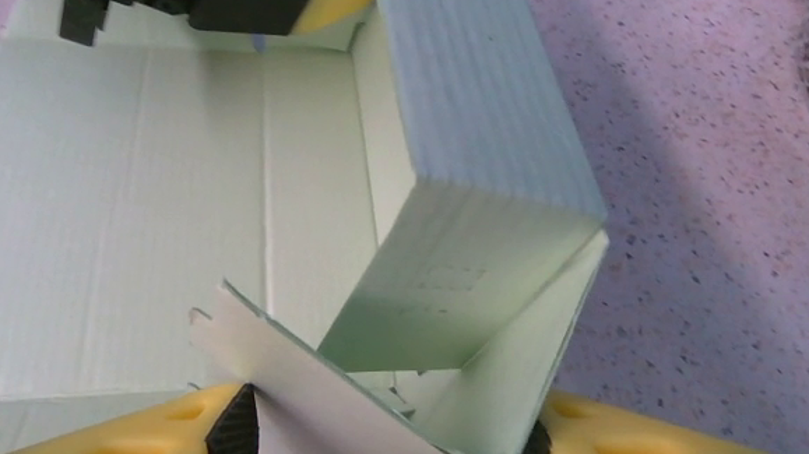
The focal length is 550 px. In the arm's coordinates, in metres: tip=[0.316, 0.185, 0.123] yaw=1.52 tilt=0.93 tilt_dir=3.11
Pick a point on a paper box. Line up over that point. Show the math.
Paper box: pixel (84, 217)
Spot straight below the gripper: (376, 411)
Gap right in the picture ≈ -0.107 m
Gap up in the picture ≈ 0.076 m
Picture right, in the arm's axes = (cos(yaw), sin(yaw)) = (cos(1.52), sin(1.52)) = (0.051, 0.999)
Picture up, in the arm's axes = (-sin(yaw), cos(yaw)) = (-0.999, 0.051)
Move = gap right * picture right + gap up * picture up = -0.107 * (0.051, 0.999) + 0.076 * (-0.999, 0.051) = (-0.081, -0.103) m
New position = tip + move = (0.316, 0.185) + (-0.081, -0.103) = (0.235, 0.082) m
Distance to move = sqrt((-0.081)^2 + (-0.103)^2) = 0.131 m
Lined up to begin with (within 0.02 m)? 0.131 >= 0.02, so no
